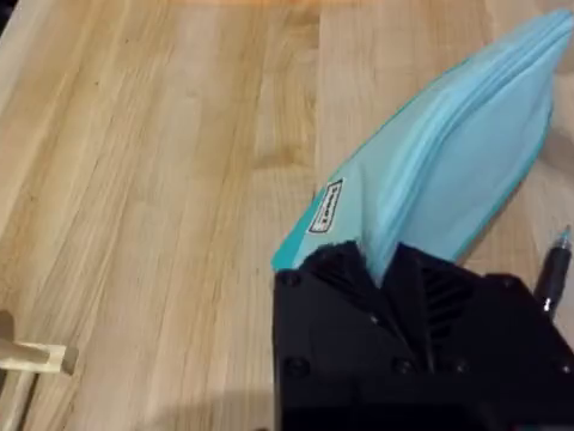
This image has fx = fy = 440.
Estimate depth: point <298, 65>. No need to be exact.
about 14 in
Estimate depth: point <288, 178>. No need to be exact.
about 12 in
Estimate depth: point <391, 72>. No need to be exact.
about 14 in
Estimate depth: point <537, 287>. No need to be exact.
about 10 in
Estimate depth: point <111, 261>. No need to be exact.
about 12 in
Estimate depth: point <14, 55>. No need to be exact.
about 16 in
